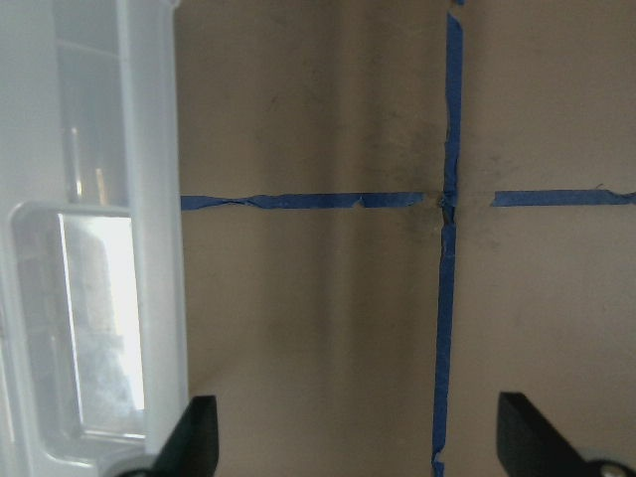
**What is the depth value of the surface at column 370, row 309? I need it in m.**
0.328

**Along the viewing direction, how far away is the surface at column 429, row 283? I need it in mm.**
322

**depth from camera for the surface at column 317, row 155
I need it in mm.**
306

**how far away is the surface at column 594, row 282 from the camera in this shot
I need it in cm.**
31.5

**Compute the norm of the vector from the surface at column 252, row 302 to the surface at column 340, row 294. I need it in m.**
0.063

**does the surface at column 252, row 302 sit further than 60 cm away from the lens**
nope

